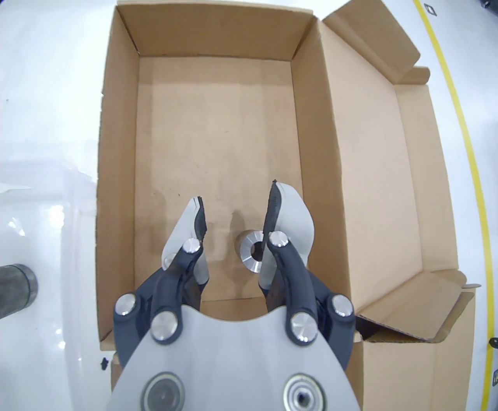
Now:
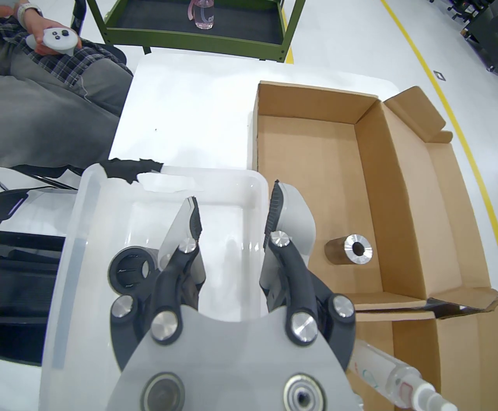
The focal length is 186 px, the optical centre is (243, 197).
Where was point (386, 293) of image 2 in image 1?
hidden
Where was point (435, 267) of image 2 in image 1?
[376, 265]
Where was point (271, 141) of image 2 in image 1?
[163, 96]
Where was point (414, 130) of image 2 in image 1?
[377, 67]
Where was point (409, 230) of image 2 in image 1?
[340, 219]
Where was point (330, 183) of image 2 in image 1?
[248, 153]
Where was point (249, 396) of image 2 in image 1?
on the gripper
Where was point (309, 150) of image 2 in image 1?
[219, 105]
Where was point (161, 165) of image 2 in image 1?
out of view
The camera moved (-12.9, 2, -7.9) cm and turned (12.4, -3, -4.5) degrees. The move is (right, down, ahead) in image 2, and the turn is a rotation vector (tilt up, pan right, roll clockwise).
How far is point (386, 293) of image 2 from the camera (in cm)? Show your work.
Match in image 1: hidden, so can't triangulate
Estimated depth ~ 25.5 cm
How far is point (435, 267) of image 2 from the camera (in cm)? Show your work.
Match in image 1: (376, 265)
Lens distortion: too large to triangulate
Estimated depth ~ 23.5 cm
